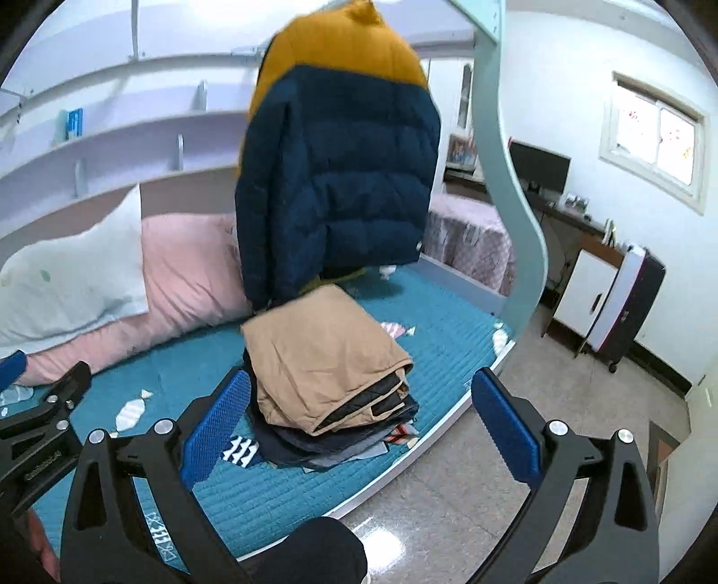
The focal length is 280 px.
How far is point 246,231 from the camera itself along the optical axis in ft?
1.788

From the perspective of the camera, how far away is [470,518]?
639mm

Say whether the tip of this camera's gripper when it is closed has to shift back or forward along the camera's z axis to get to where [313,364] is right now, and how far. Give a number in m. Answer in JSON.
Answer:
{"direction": "forward", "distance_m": 0.339}

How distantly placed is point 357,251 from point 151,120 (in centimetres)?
94.2

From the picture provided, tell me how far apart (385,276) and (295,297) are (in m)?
0.477

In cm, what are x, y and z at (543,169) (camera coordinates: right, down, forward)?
(139.6, -93.7, 160.0)

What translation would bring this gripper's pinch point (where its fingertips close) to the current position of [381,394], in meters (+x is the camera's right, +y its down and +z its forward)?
(0.038, 0.138, 0.328)

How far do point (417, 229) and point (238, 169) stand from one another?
1.736ft

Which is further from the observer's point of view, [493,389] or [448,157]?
[448,157]

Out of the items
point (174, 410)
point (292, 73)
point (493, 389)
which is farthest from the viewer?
point (174, 410)

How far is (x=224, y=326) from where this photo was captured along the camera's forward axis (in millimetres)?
729

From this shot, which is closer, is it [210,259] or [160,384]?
[160,384]

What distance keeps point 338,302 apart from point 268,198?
261 millimetres

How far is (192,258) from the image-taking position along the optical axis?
0.639m

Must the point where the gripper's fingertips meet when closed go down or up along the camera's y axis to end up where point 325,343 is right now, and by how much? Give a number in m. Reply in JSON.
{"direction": "down", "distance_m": 0.056}

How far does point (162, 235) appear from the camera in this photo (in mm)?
649

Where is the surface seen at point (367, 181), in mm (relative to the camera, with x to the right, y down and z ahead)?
(21, -287, 673)

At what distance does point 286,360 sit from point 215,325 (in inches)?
13.88

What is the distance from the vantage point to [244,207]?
511mm

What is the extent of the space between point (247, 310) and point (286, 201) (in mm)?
347

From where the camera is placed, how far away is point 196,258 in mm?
645

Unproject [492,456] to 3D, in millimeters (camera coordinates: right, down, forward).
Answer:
(516, 629, 839)

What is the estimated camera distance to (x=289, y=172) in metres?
0.494

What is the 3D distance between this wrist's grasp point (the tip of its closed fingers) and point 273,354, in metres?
0.397

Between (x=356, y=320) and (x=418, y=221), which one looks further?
(x=418, y=221)

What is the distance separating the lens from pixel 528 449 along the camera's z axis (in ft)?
0.208

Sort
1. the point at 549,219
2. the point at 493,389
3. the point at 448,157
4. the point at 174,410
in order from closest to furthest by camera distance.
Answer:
the point at 493,389 → the point at 174,410 → the point at 549,219 → the point at 448,157
